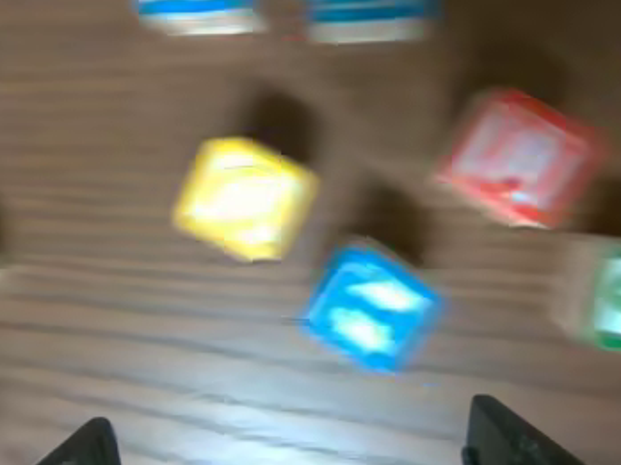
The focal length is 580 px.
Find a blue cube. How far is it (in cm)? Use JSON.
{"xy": [370, 305], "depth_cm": 17.5}
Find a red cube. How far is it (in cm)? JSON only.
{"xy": [516, 161], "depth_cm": 16.3}
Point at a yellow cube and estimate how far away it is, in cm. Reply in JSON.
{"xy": [242, 200], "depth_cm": 17.7}
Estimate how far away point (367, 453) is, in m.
0.21
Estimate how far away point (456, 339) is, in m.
0.20
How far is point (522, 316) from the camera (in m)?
0.20
